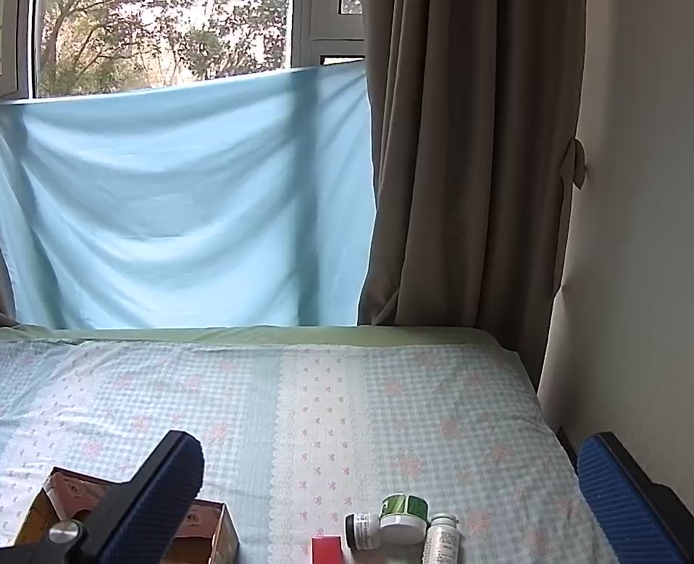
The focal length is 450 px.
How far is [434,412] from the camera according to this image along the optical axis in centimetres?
83.1

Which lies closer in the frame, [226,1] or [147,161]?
[226,1]

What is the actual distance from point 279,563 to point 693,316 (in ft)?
2.486

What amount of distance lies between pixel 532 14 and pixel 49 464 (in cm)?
137.7

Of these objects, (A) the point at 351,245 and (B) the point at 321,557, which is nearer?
(B) the point at 321,557

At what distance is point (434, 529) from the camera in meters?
0.557

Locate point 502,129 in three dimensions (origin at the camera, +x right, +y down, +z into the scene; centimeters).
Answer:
(34.7, -35.4, 92.8)

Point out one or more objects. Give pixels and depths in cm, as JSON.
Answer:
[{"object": "green-lidded jar", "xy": [403, 516], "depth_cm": 55.9}, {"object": "dark-capped bottle", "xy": [362, 531], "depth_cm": 55.5}, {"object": "white bottle", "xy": [442, 540], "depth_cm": 53.4}, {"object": "bed", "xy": [315, 410], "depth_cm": 84.8}]

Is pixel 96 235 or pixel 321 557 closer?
pixel 321 557

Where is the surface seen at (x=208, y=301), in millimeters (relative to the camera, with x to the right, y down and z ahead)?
(-419, 55, 1303)

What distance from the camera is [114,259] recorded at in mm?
1246

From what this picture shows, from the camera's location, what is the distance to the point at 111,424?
0.792 metres

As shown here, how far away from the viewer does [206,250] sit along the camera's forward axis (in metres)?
1.243

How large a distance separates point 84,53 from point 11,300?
2.884 feet

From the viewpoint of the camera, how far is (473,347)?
1023 mm

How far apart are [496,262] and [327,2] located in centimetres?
81.2

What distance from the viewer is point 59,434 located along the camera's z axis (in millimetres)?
751

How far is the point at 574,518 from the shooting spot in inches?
22.39
